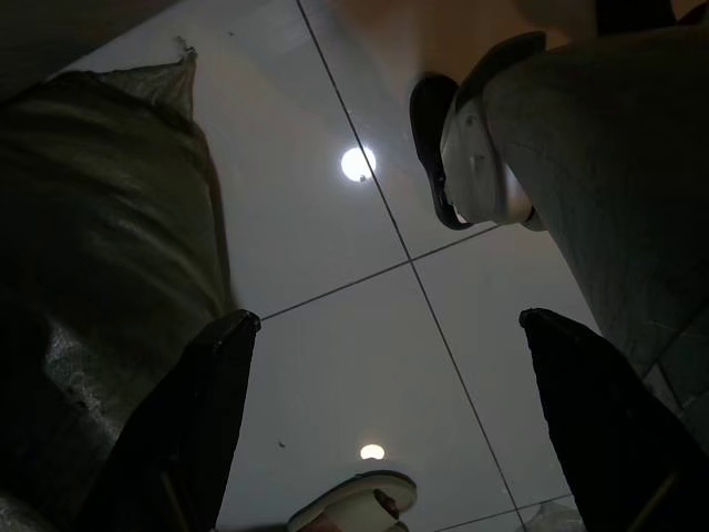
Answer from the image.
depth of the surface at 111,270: 43.1 cm
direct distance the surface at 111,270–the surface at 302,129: 29.2 cm
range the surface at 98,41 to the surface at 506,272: 62.3 cm
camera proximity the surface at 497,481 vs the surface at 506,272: The surface at 506,272
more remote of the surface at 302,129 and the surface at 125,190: The surface at 302,129
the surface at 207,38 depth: 53.4 cm
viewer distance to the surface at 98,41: 52.7 cm
